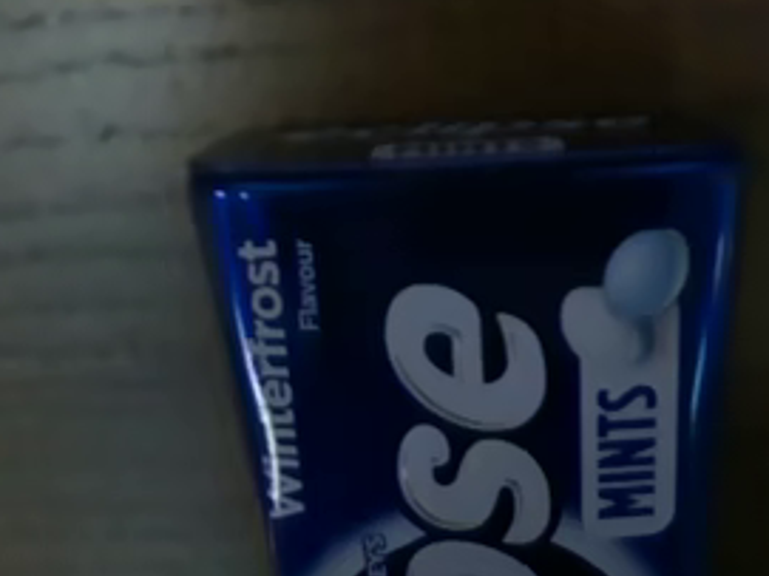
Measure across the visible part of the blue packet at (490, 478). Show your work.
Real size ≈ 3.3 cm
Edge pixels: (259, 478), (707, 478)
Size in pixels = 707 − 259 = 448 px
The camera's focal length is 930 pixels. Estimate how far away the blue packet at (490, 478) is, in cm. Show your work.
Distance = focal length × real size / size in pixels = 930 × 3.3 / 448 = 6.9 cm
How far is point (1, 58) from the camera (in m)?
0.08
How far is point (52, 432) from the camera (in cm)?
9.3
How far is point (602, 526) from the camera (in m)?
0.07
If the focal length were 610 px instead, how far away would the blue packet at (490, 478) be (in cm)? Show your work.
Distance = focal length × real size / size in pixels = 610 × 3.3 / 448 = 4.5 cm
